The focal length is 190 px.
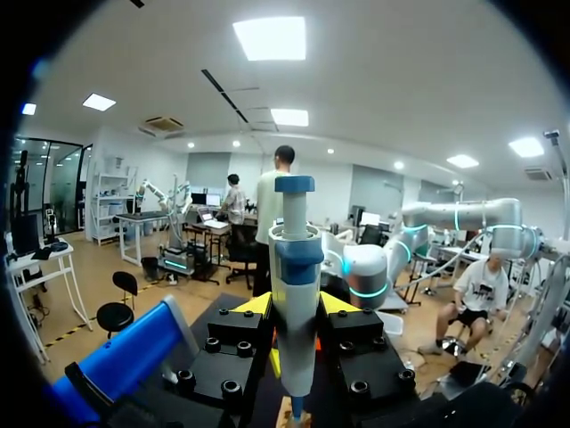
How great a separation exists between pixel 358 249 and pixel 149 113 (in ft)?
12.76

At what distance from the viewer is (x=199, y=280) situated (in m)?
2.29

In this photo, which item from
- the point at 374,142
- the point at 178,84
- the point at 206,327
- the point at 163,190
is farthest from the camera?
the point at 163,190

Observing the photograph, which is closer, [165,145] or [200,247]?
[200,247]

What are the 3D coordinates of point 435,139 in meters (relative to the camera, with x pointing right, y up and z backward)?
(2.448, 1.433, -2.337)

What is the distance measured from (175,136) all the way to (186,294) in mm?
3706

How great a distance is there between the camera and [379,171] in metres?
5.18

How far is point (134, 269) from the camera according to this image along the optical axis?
1992mm

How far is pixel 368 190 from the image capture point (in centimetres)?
527.2

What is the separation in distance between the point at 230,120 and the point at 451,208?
368.8 centimetres

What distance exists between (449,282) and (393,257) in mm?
4074

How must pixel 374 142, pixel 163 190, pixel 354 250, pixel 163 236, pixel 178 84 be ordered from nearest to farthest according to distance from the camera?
pixel 354 250
pixel 178 84
pixel 374 142
pixel 163 236
pixel 163 190

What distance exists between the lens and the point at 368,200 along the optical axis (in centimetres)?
529.9

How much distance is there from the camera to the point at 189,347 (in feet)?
0.74

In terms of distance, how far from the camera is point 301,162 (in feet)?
17.23

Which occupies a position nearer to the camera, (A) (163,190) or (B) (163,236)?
(B) (163,236)

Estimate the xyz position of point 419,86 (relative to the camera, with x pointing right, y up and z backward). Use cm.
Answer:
(134.1, 145.4, -126.7)

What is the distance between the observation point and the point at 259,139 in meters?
3.94

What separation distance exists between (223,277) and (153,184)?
381.0cm

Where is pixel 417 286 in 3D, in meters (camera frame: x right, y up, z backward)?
(1.719, -0.889, -2.119)

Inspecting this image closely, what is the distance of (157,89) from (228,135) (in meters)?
2.20

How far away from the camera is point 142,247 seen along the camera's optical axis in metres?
2.90

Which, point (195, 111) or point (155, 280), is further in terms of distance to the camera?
point (195, 111)
